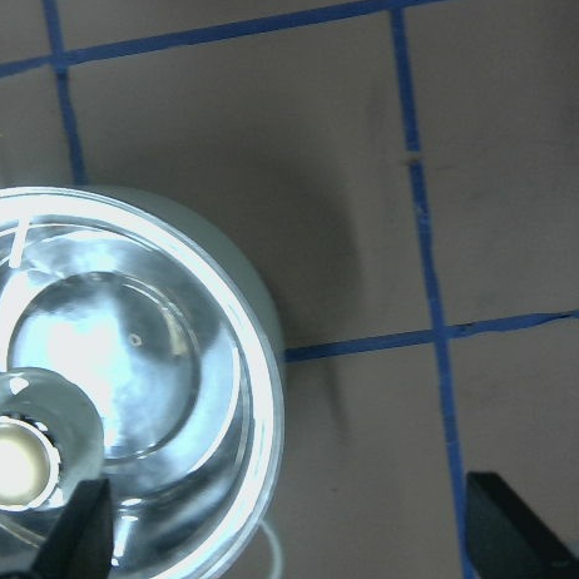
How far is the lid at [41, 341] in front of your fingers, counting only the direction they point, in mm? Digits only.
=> 240
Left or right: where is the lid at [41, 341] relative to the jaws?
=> left
